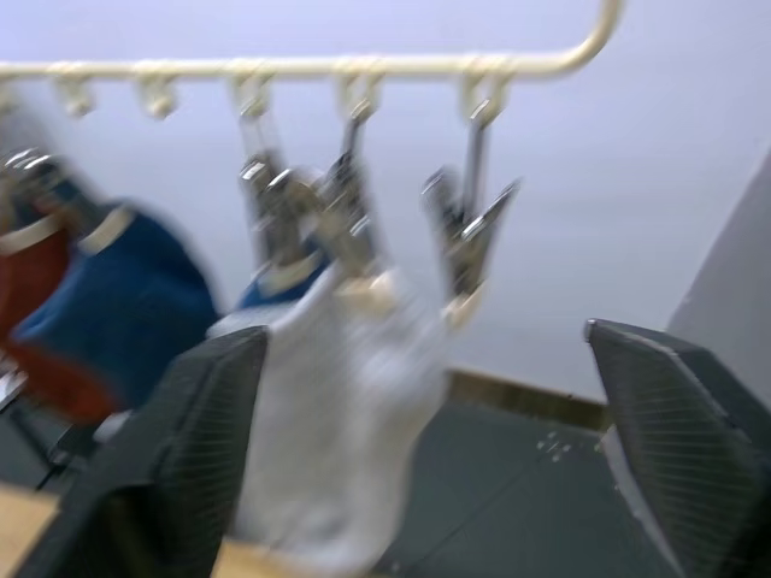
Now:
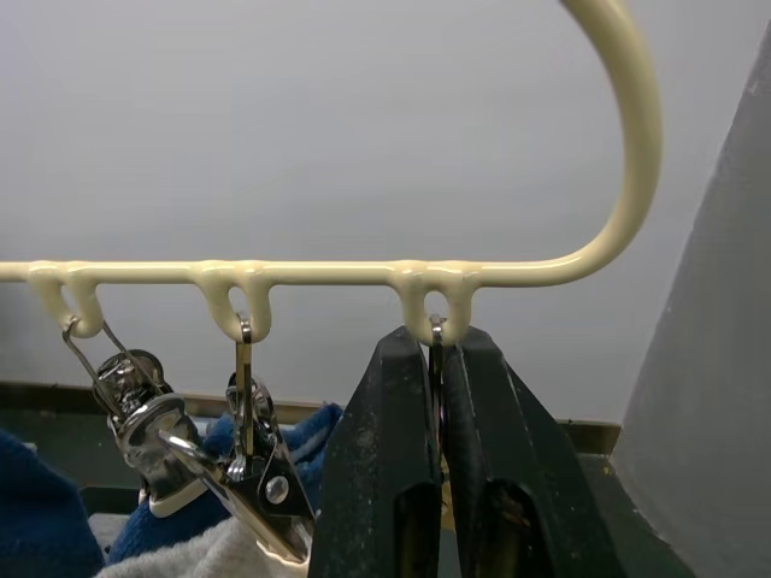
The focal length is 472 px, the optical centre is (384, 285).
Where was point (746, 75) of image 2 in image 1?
out of view
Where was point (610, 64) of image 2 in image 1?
out of view
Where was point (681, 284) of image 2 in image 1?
[704, 275]
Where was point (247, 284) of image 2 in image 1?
moved
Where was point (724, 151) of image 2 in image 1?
out of view
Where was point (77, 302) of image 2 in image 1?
moved
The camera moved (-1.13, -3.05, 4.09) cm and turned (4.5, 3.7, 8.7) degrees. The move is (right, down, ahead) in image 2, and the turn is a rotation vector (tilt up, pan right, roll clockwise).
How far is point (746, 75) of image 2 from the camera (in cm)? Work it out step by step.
Same point in image 1: out of view, so can't triangulate
Estimated depth ≈ 68.4 cm
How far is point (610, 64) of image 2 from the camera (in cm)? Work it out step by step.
Same point in image 1: out of view, so can't triangulate
Estimated depth ≈ 6.6 cm
